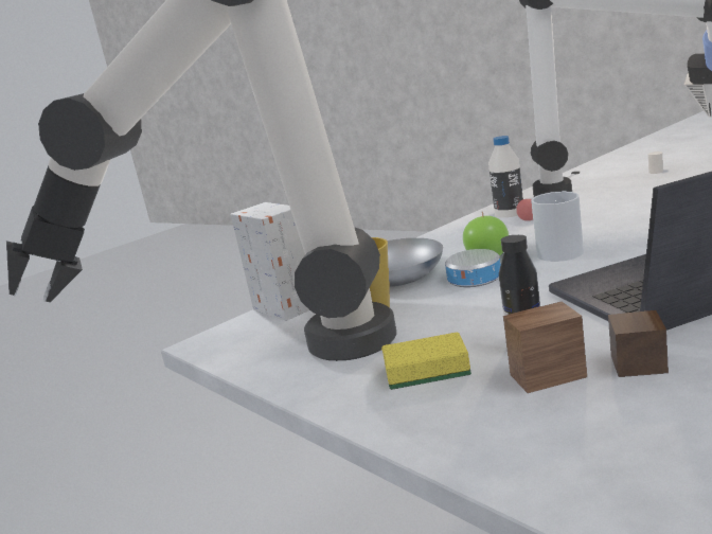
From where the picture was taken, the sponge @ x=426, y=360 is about 85.5 cm away.
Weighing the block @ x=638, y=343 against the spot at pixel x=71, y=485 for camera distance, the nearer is the block @ x=638, y=343.
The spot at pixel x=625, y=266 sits 106.2 cm from the camera.
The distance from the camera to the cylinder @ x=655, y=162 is 154.6 cm.
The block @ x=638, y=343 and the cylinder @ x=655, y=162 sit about 88.6 cm from each other.
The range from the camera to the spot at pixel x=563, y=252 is 115.7 cm.
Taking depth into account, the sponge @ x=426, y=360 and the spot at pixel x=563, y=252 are 41.0 cm apart.
